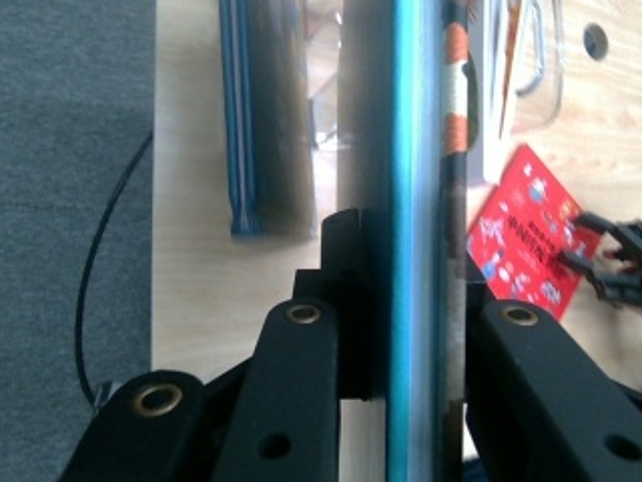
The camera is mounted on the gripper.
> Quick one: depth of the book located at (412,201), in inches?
2.5 in
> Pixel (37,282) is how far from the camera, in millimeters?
894 mm
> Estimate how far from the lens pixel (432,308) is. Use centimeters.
6.4 cm
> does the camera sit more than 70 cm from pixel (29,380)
yes
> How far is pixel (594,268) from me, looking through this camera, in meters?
0.488 m
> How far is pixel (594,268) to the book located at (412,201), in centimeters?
52.3 cm
